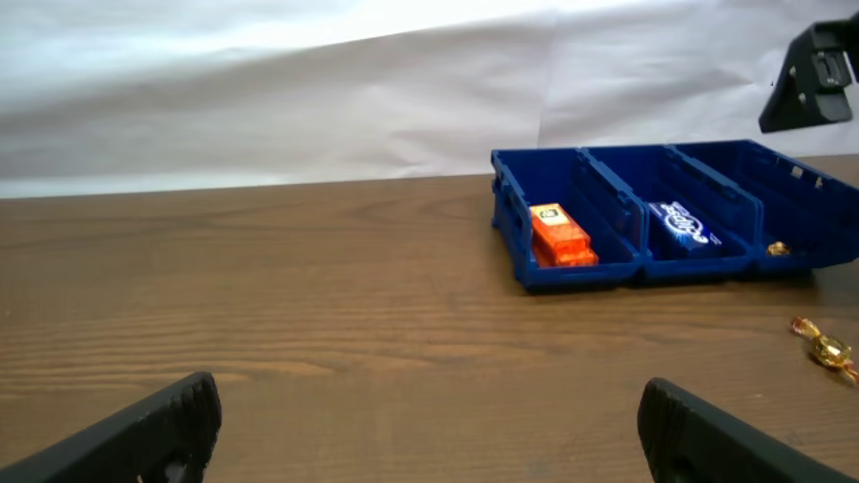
(1) Would the gold candy at (830, 350) remain out ahead of the end effector after it moves 130 mm forward?
Options: Yes | No
Solution: Yes
(2) Is the gold candy at (830, 350) sitting left or right of the fingertips?
Options: right | left
Solution: right
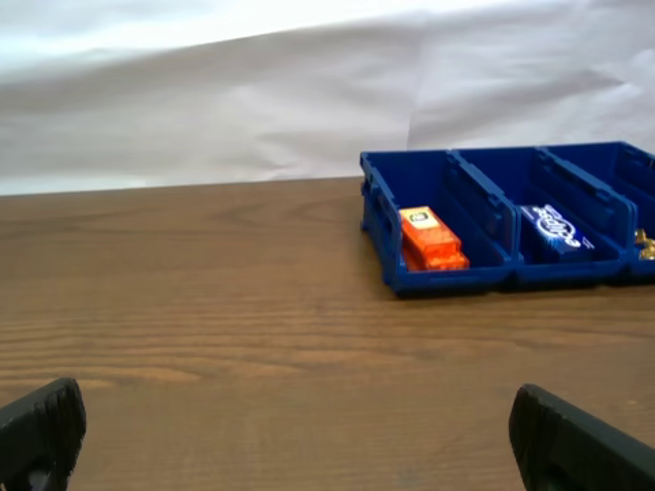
(3) Would the blue tray at (595, 186) remain out ahead of the end effector after it moves 500 mm forward?
Options: Yes | No
Solution: No
(4) Is the blue tray at (595, 186) sitting left or right of the fingertips?
Options: right | left
Solution: right
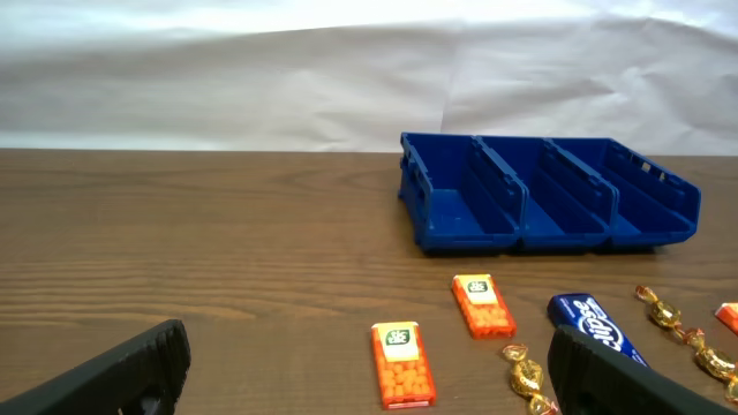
(5) Would the small orange plastic mint box at (406, 379) remain out ahead of the end effector after it moves 200 mm forward?
Options: No | Yes
Solution: No
(6) Is the small orange plastic mint box at (406, 379) sitting left or right of the fingertips?
Options: left | right
Solution: right
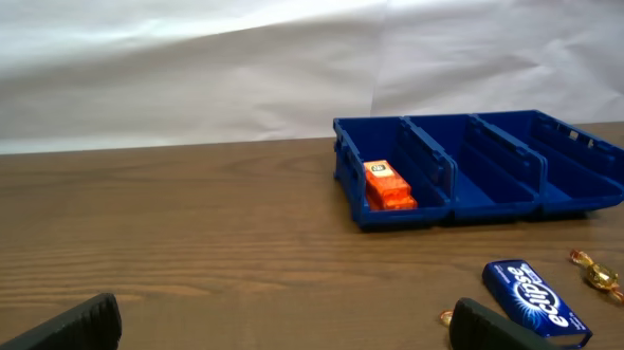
(7) Would the gold candy at (601, 276) remain out ahead of the end effector after it moves 100 mm forward?
Options: No | Yes
Solution: Yes
(8) Is the gold candy at (601, 276) sitting left or right of the fingertips?
Options: right | left
Solution: right
